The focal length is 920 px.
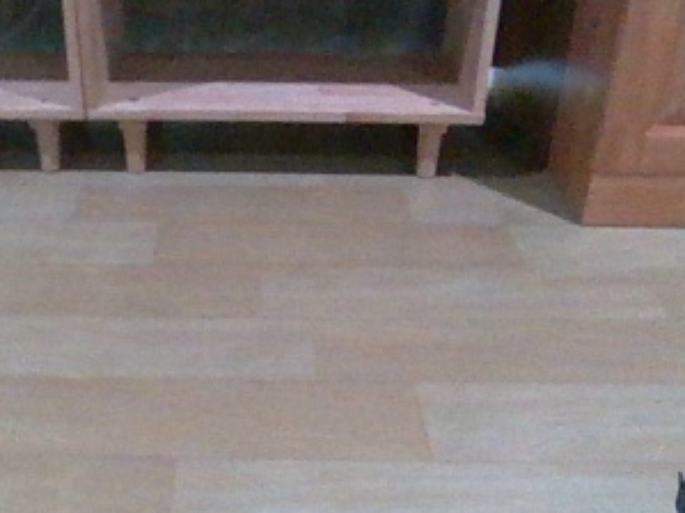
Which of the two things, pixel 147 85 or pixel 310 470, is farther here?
pixel 147 85

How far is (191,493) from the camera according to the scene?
0.822 metres

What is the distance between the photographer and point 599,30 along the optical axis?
4.200 ft

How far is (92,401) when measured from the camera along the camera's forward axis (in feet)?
3.014

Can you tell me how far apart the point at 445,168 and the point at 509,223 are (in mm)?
192

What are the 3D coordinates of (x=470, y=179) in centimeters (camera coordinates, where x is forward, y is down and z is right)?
(143.1, -11.6, 19.1)

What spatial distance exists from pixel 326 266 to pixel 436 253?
154 mm

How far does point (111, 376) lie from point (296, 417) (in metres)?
0.207

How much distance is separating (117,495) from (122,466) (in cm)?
3.9

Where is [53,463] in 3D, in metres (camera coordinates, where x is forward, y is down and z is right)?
(0.837, 0.198, -0.274)

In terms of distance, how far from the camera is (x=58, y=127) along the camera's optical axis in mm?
1415

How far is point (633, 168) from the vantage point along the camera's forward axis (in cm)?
131.8

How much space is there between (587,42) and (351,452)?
28.58 inches

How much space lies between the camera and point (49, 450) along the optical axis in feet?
2.798

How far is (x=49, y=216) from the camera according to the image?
1246 millimetres

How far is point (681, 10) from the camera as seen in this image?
1.213m

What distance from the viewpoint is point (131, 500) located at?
80.6 cm

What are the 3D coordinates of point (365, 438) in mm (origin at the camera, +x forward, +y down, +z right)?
(907, 180, 21)

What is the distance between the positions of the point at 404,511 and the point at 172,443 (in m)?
0.232
